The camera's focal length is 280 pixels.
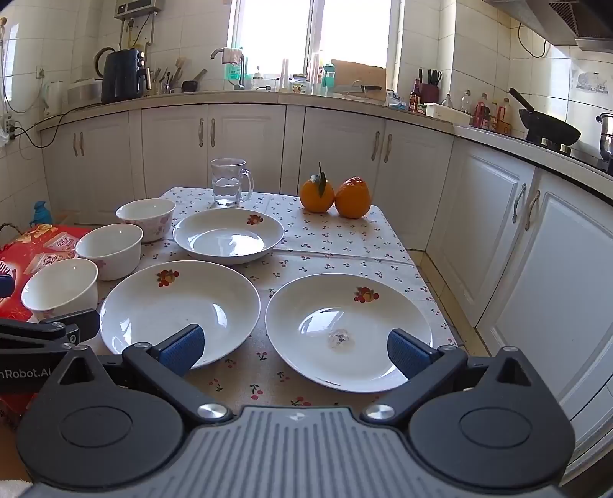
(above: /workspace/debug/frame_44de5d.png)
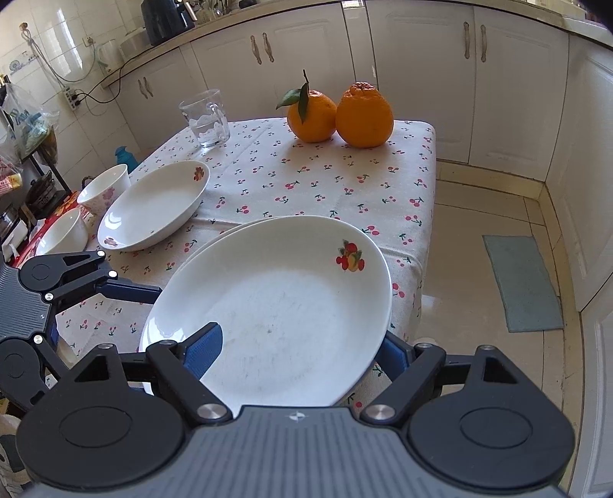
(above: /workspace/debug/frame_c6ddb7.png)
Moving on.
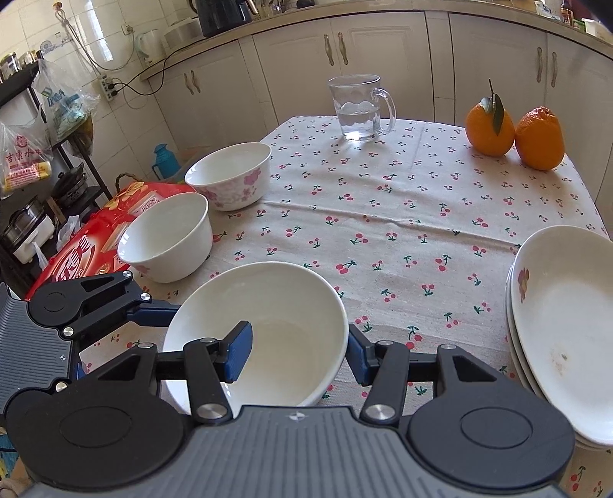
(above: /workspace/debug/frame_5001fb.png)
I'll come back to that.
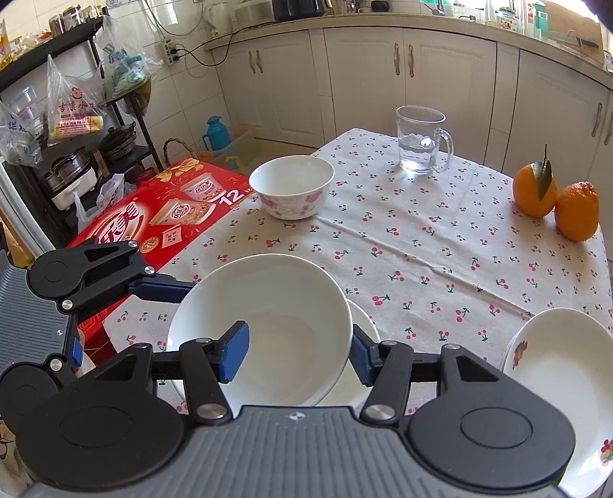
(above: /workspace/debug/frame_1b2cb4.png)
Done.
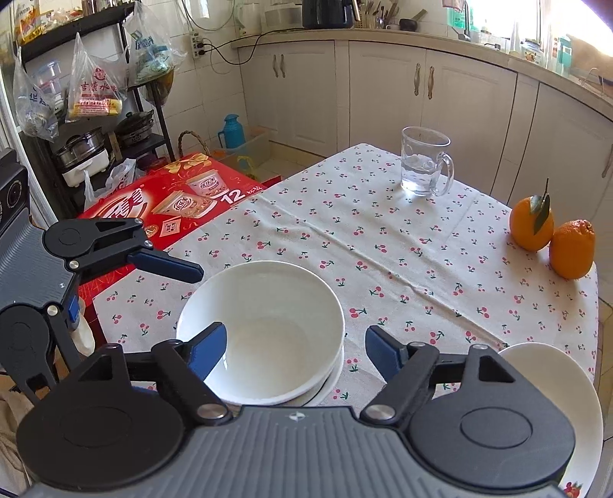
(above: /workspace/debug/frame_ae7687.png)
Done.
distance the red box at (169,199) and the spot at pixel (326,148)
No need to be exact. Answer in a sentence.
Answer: Between the red box at (169,199) and the spot at pixel (326,148), the distance is 118 centimetres.
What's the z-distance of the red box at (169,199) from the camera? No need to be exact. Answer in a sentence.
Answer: From where the picture was taken, the red box at (169,199) is about 53 centimetres away.
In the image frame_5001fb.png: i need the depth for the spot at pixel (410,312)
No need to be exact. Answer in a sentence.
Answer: The camera sees the spot at pixel (410,312) at a depth of 20 centimetres.
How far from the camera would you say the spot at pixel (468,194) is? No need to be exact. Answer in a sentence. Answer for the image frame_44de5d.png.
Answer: The distance from the camera to the spot at pixel (468,194) comes out to 108 centimetres.
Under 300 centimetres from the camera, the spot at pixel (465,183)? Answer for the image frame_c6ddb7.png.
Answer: Yes
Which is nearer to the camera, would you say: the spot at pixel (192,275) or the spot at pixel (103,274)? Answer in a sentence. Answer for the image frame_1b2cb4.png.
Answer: Of the spot at pixel (192,275) and the spot at pixel (103,274), the lower depth value goes to the spot at pixel (103,274).
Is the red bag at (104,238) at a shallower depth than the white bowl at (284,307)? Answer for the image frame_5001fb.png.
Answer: No
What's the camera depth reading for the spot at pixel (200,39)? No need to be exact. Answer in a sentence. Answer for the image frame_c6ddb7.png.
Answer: The camera is separated from the spot at pixel (200,39) by 96 centimetres.
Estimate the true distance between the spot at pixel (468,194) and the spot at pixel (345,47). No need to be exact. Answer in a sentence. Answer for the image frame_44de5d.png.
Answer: The straight-line distance between the spot at pixel (468,194) and the spot at pixel (345,47) is 123 centimetres.
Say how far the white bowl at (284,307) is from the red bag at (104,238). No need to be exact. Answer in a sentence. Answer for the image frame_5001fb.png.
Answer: The distance from the white bowl at (284,307) to the red bag at (104,238) is 47 centimetres.
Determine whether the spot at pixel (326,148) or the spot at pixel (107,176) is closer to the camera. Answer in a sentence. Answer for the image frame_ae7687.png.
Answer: The nearer to the camera, of the spot at pixel (326,148) and the spot at pixel (107,176), is the spot at pixel (107,176).
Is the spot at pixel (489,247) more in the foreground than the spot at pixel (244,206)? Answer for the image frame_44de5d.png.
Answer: No
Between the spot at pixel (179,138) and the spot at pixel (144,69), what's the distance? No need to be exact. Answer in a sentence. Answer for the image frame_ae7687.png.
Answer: The estimated distance from the spot at pixel (144,69) to the spot at pixel (179,138) is 63 centimetres.
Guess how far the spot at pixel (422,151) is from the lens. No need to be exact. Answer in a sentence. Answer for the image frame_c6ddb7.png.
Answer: The distance from the camera to the spot at pixel (422,151) comes out to 34 centimetres.
